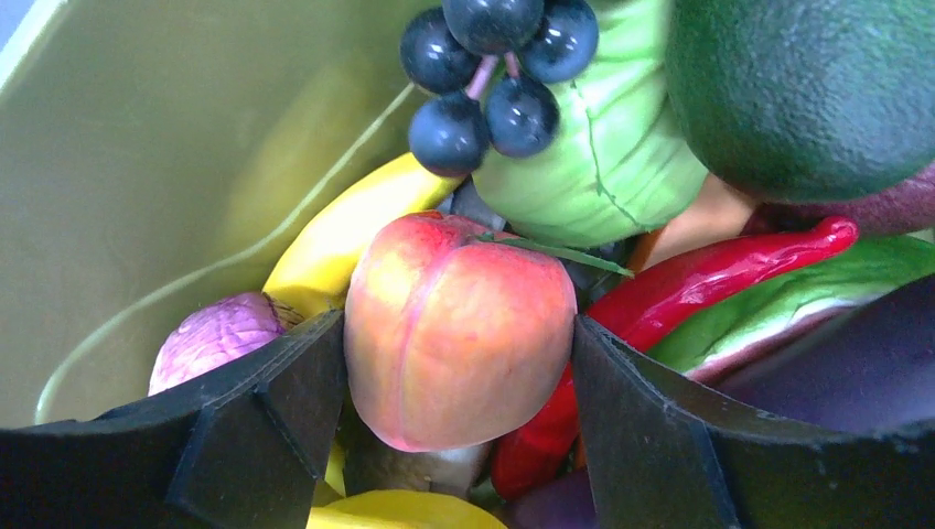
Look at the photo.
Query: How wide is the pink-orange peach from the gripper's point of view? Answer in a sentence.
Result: I'd put it at 0.063 meters.
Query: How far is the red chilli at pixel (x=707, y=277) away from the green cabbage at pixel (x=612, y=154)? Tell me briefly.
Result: approx 0.044 meters
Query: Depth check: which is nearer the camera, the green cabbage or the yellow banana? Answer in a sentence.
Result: Pretty sure it's the green cabbage.
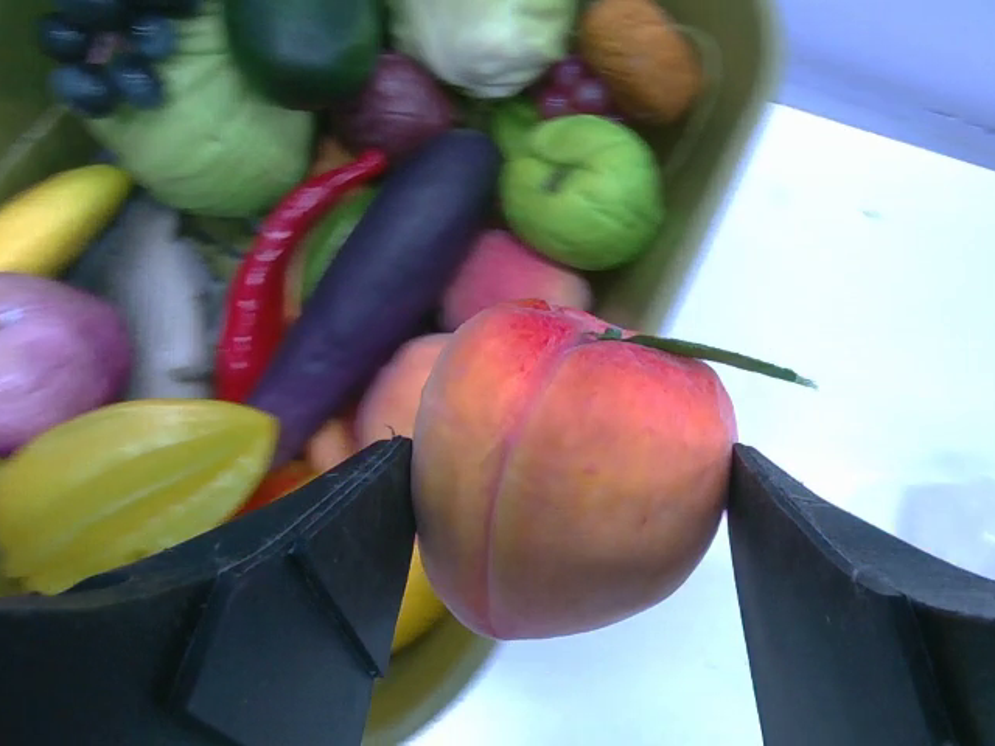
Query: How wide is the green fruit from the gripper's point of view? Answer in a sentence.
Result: I'd put it at 0.069 meters.
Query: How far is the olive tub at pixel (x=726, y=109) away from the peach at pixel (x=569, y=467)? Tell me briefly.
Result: approx 0.245 meters
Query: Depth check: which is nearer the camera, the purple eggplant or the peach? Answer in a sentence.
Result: Pretty sure it's the peach.
